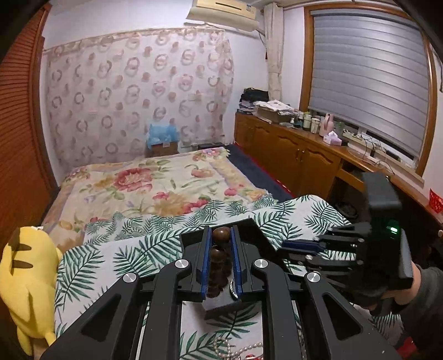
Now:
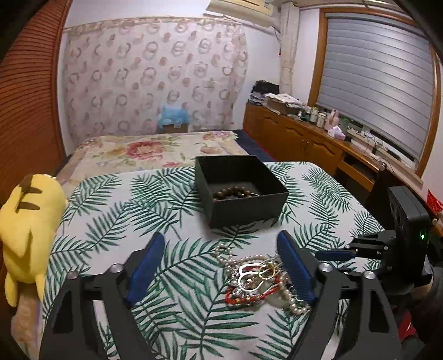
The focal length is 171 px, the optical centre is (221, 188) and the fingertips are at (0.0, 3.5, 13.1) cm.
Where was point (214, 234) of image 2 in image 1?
[210, 325]
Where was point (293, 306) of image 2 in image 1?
out of view
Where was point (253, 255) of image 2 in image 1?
[252, 344]
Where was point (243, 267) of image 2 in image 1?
[242, 356]
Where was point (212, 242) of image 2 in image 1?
[209, 335]
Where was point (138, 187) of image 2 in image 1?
[121, 267]
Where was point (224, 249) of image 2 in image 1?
[222, 341]
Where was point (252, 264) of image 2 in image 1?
[252, 355]
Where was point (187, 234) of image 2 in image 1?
[182, 328]
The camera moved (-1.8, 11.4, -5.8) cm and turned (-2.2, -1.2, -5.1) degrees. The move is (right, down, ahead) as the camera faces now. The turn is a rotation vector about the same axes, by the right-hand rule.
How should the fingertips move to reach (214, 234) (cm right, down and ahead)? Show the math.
Match in image 1: (210, 325)
Lens distortion: too large to triangulate
Depth ≈ 24.5 cm
Right of the camera = (x − centre x) × depth / focal length = (214 − 221) × 24.5 / 171 = -1.0 cm
Down from the camera = (y − centre y) × depth / focal length = (234 − 188) × 24.5 / 171 = 6.6 cm
Offset = (right, down, depth) − fingertips = (-1.0, 6.6, 24.5) − (0.0, 3.5, 13.1) = (-1.0, 3.1, 11.4) cm
Between the fingers? no
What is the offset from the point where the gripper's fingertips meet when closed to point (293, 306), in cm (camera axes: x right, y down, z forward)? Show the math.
Match in image 1: out of view, so can't triangulate
Depth ≈ 15.0 cm
Right of the camera ≈ 8.3 cm
Down from the camera ≈ 13.7 cm
Offset = (right, down, depth) − fingertips = (8.3, 13.7, 15.0) − (0.0, 3.5, 13.1) = (8.3, 10.2, 1.9) cm
Between the fingers? no
